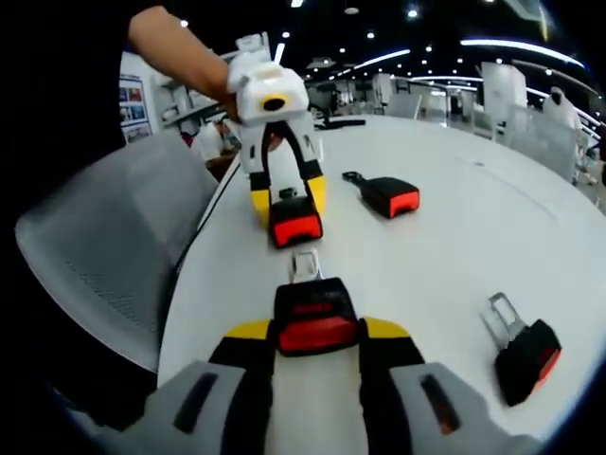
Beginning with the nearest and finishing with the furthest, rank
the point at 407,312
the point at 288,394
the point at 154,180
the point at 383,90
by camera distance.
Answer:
the point at 288,394
the point at 407,312
the point at 154,180
the point at 383,90

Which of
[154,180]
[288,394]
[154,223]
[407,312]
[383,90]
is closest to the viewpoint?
[288,394]

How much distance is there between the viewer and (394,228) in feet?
0.66

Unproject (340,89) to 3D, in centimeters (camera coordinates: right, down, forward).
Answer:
(93.1, -444.5, 501.5)

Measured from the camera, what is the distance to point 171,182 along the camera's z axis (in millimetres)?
276

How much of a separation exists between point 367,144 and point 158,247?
22.07 inches

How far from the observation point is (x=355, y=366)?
0.10 meters

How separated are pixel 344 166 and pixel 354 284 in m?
0.29

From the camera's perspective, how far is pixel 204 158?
62.70 inches

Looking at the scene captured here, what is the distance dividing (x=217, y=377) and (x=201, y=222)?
28.7 centimetres

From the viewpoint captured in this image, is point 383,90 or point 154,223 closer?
point 154,223

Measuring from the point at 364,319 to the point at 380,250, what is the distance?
88 millimetres

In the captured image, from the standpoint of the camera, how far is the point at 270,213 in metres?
0.22

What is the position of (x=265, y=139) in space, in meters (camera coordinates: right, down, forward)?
(-0.051, -0.105, 0.206)

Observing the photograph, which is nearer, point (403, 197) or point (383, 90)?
point (403, 197)

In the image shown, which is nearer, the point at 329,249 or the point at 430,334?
the point at 430,334

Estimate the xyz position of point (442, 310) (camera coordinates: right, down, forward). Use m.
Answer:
(0.097, 0.057, 0.115)

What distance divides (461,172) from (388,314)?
355mm

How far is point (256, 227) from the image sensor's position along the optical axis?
245 millimetres

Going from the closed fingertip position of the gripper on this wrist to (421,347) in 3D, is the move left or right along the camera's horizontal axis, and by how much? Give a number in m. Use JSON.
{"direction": "right", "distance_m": 0.068}

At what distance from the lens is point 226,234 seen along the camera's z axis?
9.63 inches

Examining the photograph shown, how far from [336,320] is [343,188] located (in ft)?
0.76

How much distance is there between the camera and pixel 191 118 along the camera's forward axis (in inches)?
90.09

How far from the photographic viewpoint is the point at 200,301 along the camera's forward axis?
15.8 cm

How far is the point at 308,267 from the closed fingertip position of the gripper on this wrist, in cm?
5.6

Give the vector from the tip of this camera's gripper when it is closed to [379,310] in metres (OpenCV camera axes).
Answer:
(0.045, -0.006, 0.004)

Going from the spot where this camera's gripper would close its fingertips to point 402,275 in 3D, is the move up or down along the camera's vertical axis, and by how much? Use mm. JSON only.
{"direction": "up", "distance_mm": 26}
